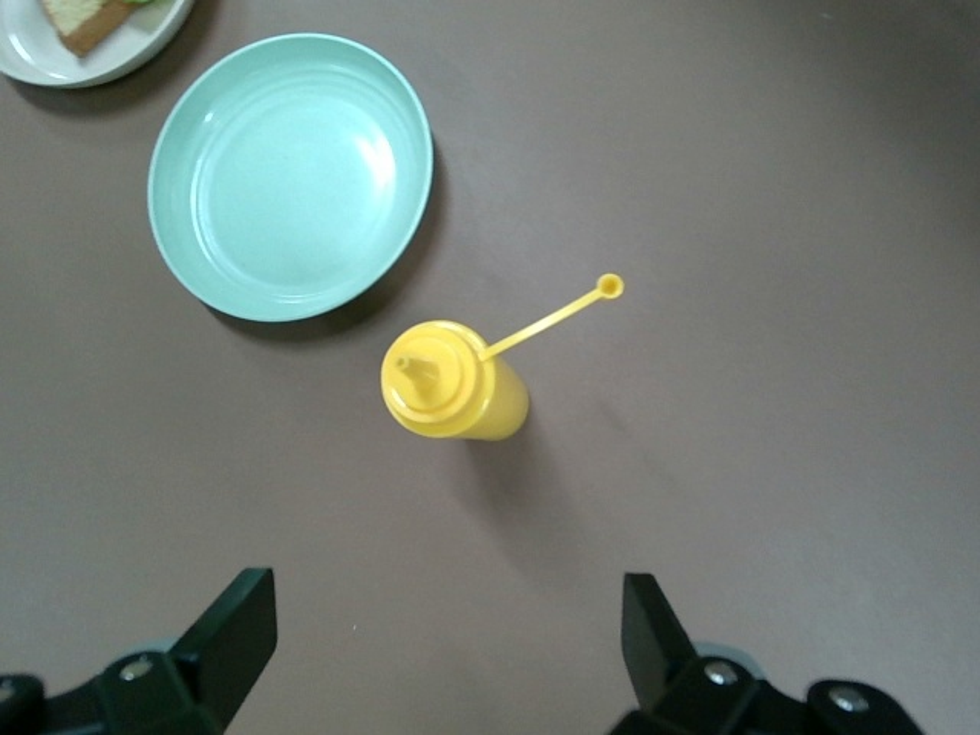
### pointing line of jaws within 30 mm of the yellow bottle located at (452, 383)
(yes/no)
no

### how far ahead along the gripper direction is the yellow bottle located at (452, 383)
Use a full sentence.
Looking down the gripper's axis, the fingertips are behind the yellow bottle located at (452, 383) by 0.064 m.

